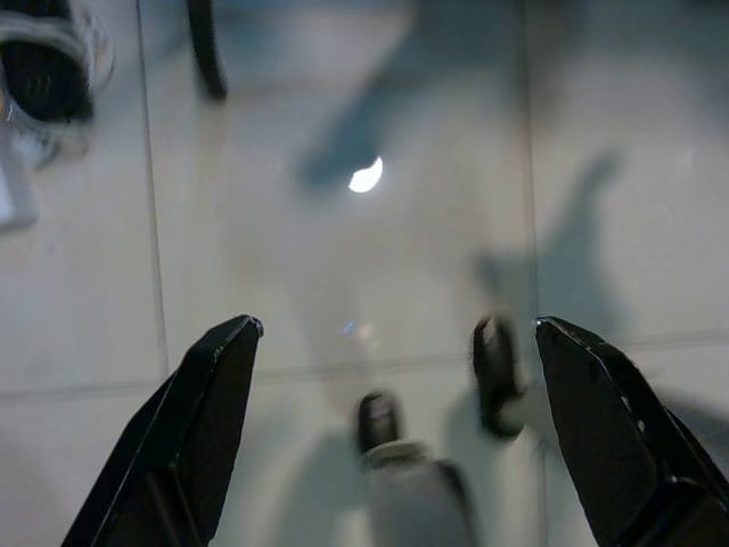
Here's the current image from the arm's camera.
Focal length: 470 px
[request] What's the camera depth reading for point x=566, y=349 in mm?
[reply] 99 millimetres
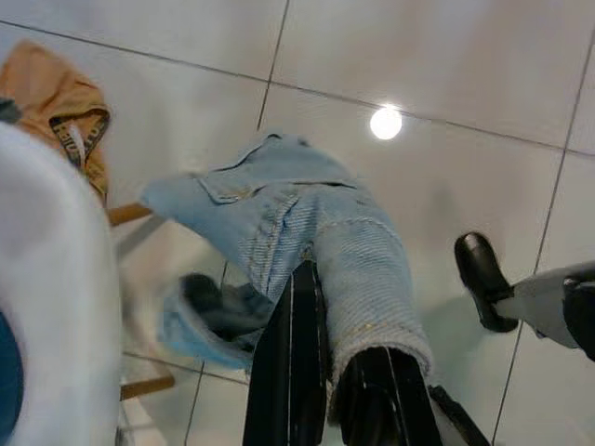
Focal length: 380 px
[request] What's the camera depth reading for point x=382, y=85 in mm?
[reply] 660 millimetres
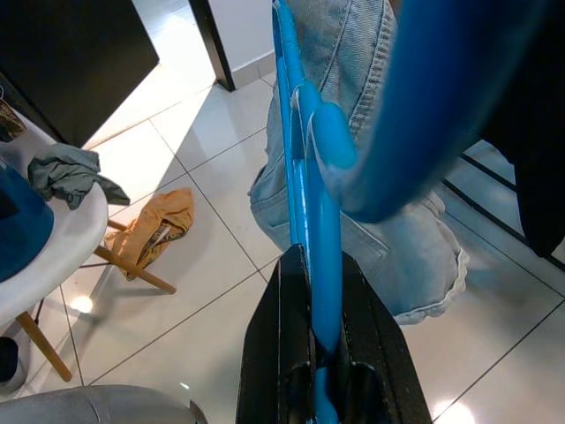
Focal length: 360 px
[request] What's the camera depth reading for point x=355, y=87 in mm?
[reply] 182 millimetres
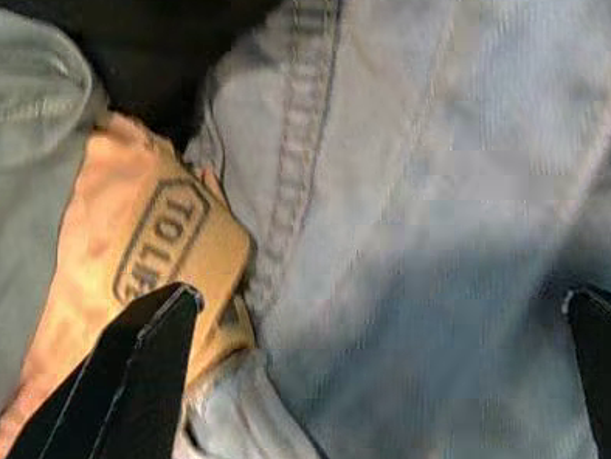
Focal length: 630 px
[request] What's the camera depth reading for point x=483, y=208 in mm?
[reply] 107 millimetres
